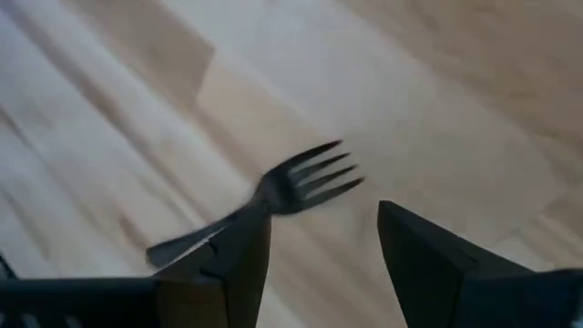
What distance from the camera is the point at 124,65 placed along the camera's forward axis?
171 mm

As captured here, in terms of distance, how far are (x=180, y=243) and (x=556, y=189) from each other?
0.612ft

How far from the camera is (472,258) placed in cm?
6.4

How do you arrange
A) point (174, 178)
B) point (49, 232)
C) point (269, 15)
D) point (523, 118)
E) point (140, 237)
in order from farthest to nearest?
point (49, 232) > point (140, 237) > point (174, 178) > point (269, 15) > point (523, 118)

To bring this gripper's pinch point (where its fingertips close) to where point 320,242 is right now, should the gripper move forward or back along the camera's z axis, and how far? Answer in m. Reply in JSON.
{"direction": "forward", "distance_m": 0.026}

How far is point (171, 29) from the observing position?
14.7 cm

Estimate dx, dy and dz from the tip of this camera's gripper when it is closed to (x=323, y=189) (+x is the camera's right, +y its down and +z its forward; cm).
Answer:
(0.1, -0.7, 1.8)

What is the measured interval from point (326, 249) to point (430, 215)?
4.9 centimetres

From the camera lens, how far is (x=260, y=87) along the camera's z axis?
0.130 meters

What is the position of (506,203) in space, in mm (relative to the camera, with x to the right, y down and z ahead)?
(69, 13, 96)

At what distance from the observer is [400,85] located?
103mm

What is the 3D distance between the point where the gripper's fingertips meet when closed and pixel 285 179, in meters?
0.033

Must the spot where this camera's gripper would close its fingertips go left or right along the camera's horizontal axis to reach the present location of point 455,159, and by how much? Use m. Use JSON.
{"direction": "right", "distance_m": 0.044}

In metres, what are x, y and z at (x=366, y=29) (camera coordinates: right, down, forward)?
(0.024, -0.047, 0.104)

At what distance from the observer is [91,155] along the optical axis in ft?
0.696

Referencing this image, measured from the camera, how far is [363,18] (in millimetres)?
103

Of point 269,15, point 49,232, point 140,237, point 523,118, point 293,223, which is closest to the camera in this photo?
point 523,118

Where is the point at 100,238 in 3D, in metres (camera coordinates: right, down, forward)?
(-0.160, 0.060, 0.237)

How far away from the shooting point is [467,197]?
0.101 meters

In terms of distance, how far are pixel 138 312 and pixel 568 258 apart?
0.391 ft

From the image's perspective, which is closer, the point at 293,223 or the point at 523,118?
the point at 523,118

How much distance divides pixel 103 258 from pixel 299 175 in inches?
8.26

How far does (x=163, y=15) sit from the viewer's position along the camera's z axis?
14.7cm

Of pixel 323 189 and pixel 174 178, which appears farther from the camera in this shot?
pixel 174 178

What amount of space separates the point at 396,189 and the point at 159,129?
134 mm

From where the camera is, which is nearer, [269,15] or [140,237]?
[269,15]

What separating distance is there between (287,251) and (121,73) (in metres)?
0.142
